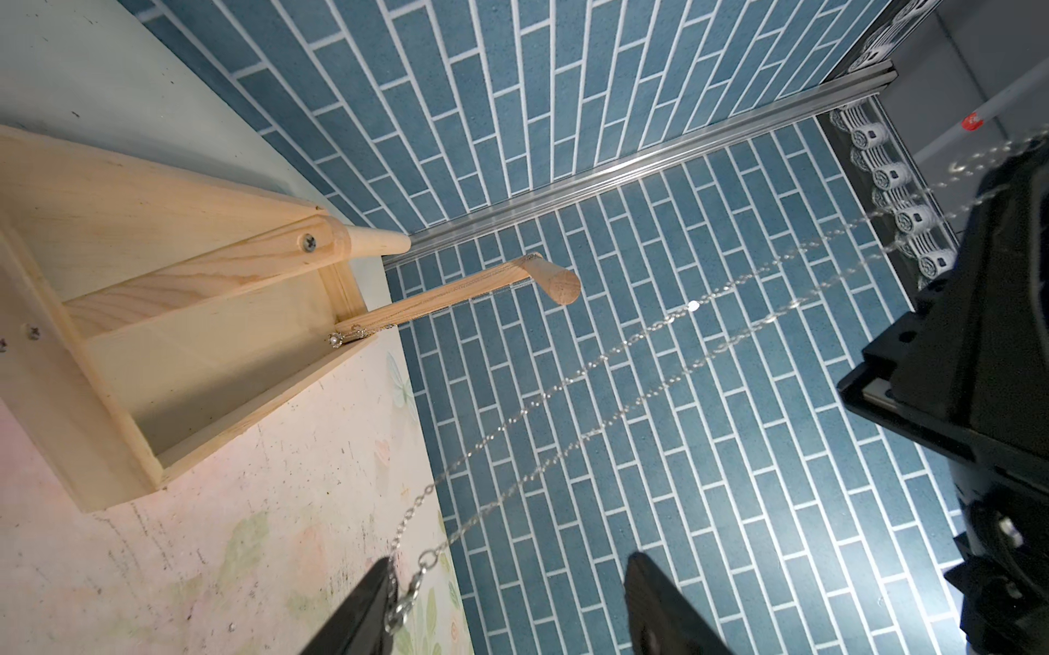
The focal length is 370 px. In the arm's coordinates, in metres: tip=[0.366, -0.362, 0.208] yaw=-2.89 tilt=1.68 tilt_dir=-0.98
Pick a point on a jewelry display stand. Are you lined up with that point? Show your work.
Jewelry display stand: pixel (85, 407)
Where the gripper would land if it went straight down: left of the picture
Error right in the picture ≈ -0.078 m (measured in the arm's xy plane; from this camera angle, the point appears right of the landing spot)
Error up in the picture ≈ 0.059 m
Picture right, in the arm's axes = (cos(yaw), sin(yaw)) = (cos(-2.89), sin(-2.89)) = (-0.969, -0.249)
Picture up, in the arm's axes = (-sin(yaw), cos(yaw)) = (0.249, -0.969)
Move = error right × picture right + error up × picture up = -0.078 × (-0.969, -0.249) + 0.059 × (0.249, -0.969) = (0.090, -0.038) m
Target = tip + move = (0.366, -0.362) + (0.090, -0.038) = (0.456, -0.400) m
Length of the move = √(0.090² + (-0.038)²) = 0.098 m
Lined up (within 0.02 m)? 0.098 ≥ 0.02, so no
